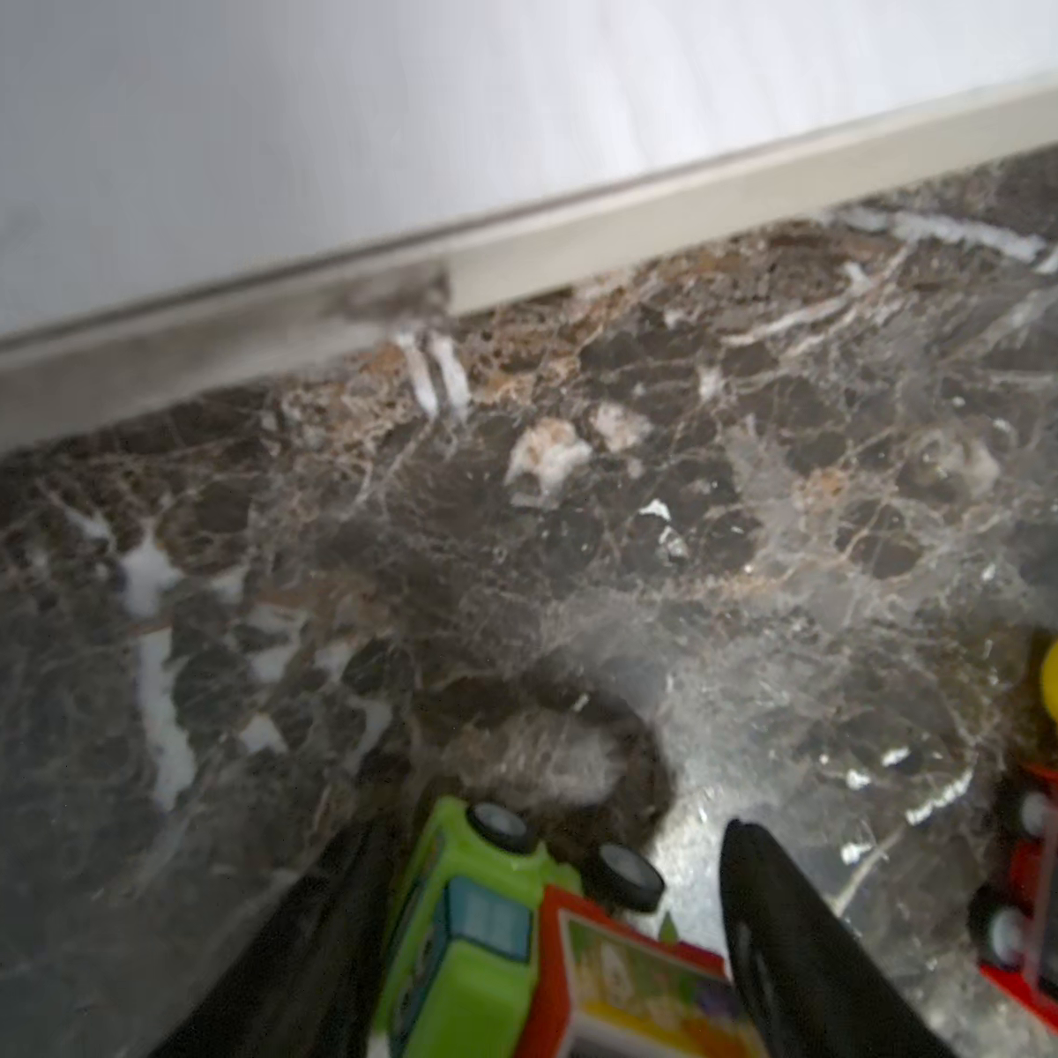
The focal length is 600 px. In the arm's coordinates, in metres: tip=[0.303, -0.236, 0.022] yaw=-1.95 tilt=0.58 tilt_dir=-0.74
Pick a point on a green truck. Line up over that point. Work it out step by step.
Green truck: pixel (457, 924)
Where the gripper would land: (555, 850)
Offset right in the picture ≈ -0.017 m
Offset up in the picture ≈ 0.003 m
Picture right, in the arm's axes = (cos(yaw), sin(yaw)) = (cos(-1.95), sin(-1.95)) = (-0.370, -0.929)
Picture up, in the arm's axes = (-sin(yaw), cos(yaw)) = (0.929, -0.370)
Move = offset right * picture right + offset up * picture up = -0.017 * (-0.370, -0.929) + 0.003 * (0.929, -0.370) = (0.009, 0.015) m
New position = tip + move = (0.303, -0.236) + (0.009, 0.015) = (0.312, -0.221) m
Length of the move = sqrt(0.009^2 + 0.015^2) = 0.017 m
Lined up before the move (within 0.02 m)? 0.017 < 0.02, so yes
